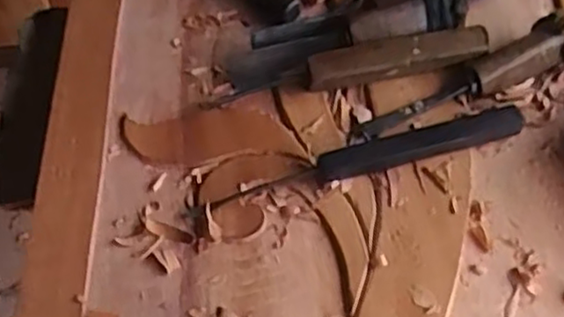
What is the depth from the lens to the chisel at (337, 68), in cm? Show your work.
Edge pixels: (217, 98), (488, 43)
Real span parallel to the image plane ≈ 21.2 cm
Apparent span = √((488 - 217)² + (98 - 43)²) = 277 px
Focal length ≈ 690 px
Depth = focal length · real span / apparent span = 690 · 21.2 / 277 = 52.8 cm
